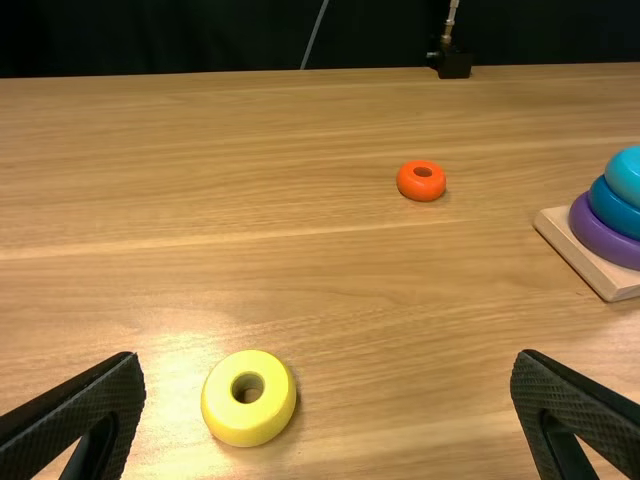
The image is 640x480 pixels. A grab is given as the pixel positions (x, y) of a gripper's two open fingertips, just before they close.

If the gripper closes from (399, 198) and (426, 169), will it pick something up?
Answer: Yes

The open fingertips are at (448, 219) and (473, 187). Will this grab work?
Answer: No

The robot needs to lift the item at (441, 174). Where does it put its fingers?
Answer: [[383, 179], [456, 193]]

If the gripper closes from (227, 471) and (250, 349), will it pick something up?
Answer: Yes

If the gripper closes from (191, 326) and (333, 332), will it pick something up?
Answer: No

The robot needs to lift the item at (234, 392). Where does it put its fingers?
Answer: [[183, 426], [314, 383]]

